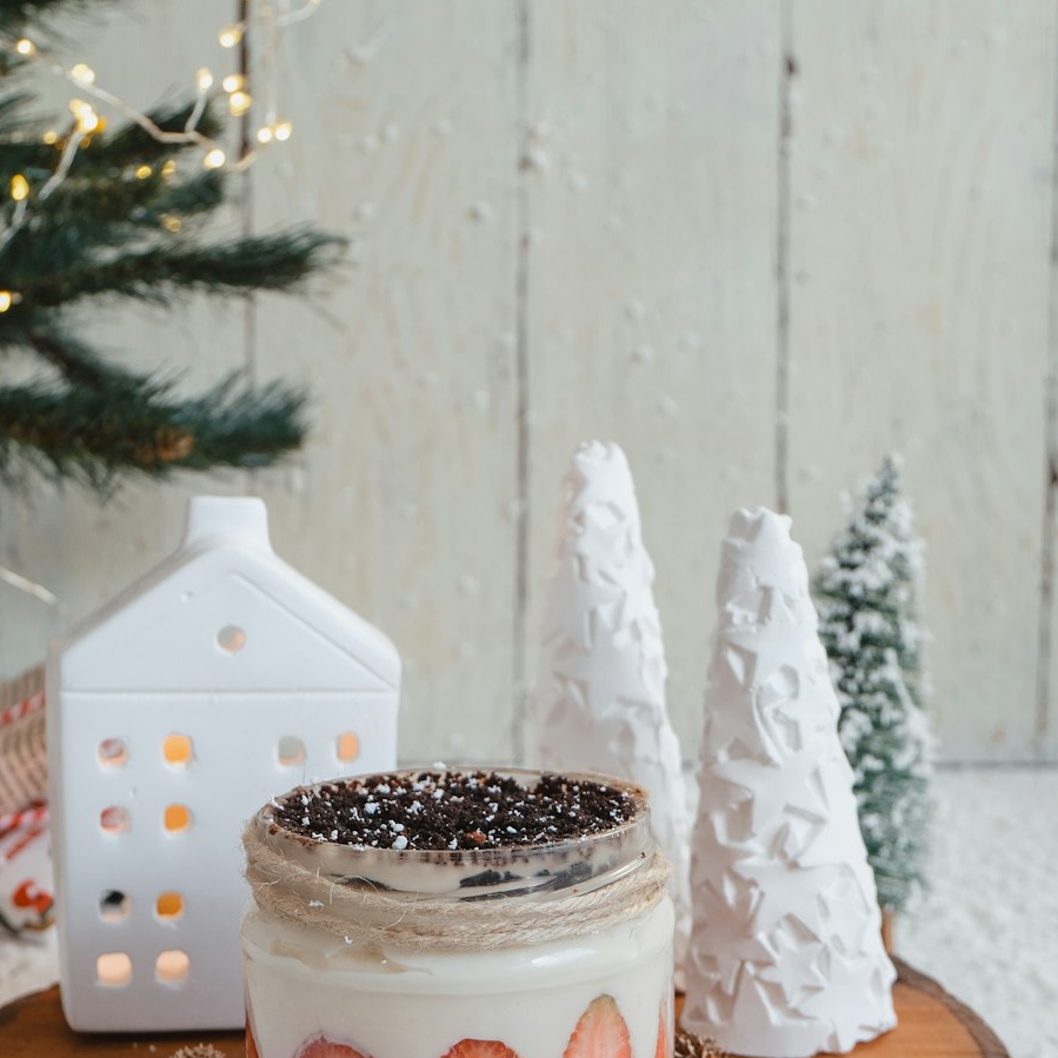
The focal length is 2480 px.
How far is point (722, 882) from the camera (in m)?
0.588
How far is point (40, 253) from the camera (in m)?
0.830
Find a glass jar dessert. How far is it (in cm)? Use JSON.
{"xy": [457, 995], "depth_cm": 49.3}
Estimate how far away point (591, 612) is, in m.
0.627
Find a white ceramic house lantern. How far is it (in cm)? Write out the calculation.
Pixel: (195, 762)
Edge pixels: (100, 1026), (265, 507)
Span in pixels = sqrt((265 - 100)^2 + (1026 - 507)^2) = 545 px
True span ≈ 13.2 cm
Depth = focal length * true span / span in pixels = 2480 * 13.2 / 545 = 60.1 cm
